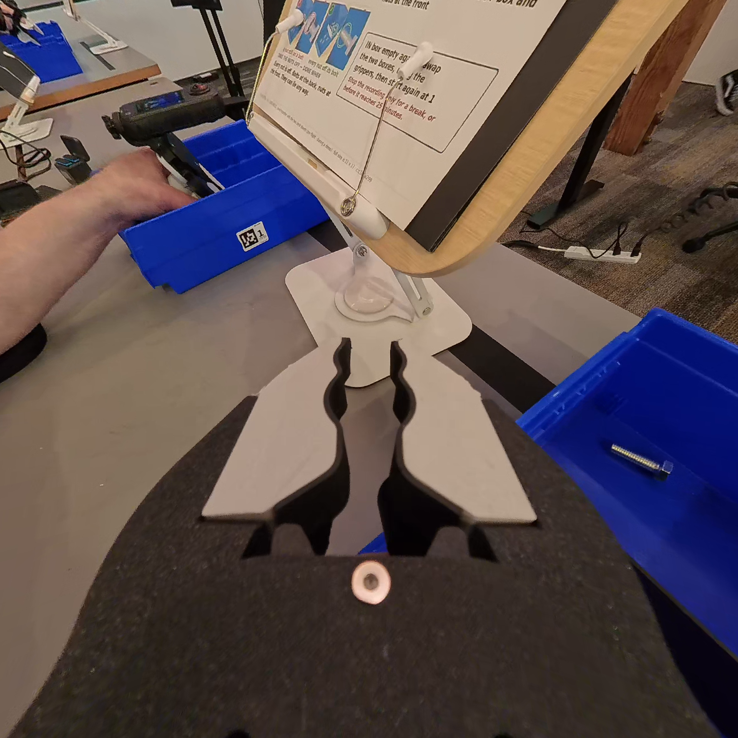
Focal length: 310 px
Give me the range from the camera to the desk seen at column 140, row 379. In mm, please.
Roughly 352 millimeters.
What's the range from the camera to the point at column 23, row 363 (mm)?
It's 379 millimeters away.
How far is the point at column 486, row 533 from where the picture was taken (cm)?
About 6.0 centimeters from the camera.
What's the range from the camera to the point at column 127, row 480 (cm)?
Close to 28.6 centimeters.
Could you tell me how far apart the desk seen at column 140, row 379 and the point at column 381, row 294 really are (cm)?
Roughly 29.5 centimeters.
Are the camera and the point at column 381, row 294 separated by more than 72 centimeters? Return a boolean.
false
